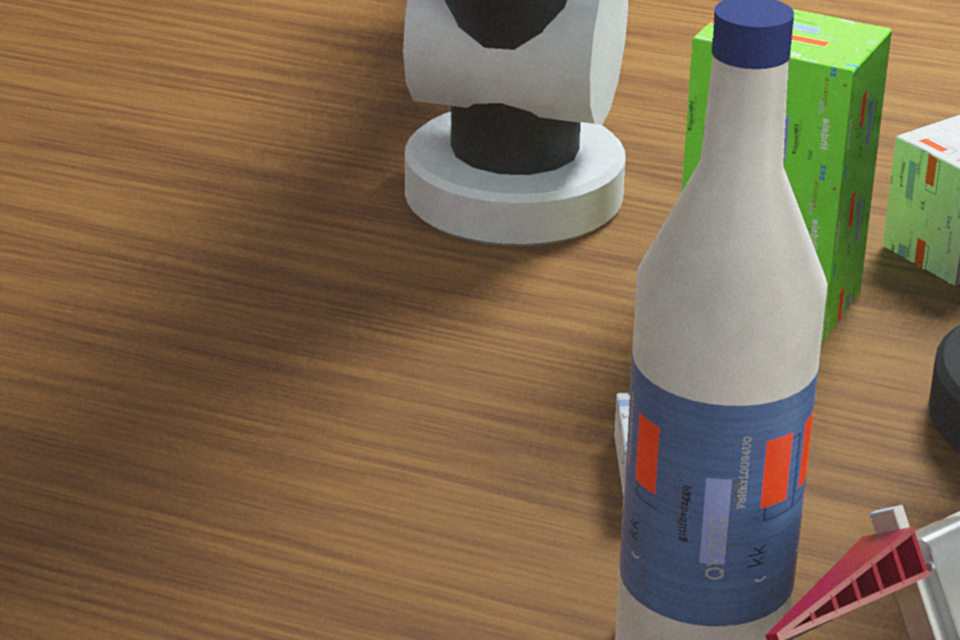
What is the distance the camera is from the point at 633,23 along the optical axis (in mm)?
1583

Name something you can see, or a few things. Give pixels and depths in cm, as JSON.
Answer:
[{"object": "bottle", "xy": [723, 366], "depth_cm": 85.0}]

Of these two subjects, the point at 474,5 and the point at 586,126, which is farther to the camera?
the point at 586,126

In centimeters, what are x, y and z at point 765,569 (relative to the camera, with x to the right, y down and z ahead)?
(11.9, 10.4, 90.6)

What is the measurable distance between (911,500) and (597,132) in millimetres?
370

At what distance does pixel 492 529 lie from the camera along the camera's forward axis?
104.0cm

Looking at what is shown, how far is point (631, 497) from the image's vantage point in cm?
91.3

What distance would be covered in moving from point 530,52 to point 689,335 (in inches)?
16.51

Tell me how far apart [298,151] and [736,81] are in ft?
2.013

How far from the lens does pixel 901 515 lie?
0.866 m

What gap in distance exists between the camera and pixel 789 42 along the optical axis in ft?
2.670

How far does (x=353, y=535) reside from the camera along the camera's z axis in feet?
3.392

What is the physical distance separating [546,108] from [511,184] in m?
0.051

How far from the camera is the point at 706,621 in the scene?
913 mm

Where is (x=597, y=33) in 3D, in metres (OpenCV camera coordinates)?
(0.067, -0.162, 1.232)

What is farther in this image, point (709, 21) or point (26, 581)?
point (709, 21)

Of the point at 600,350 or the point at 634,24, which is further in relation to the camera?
the point at 634,24

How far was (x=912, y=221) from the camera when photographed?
4.151 ft
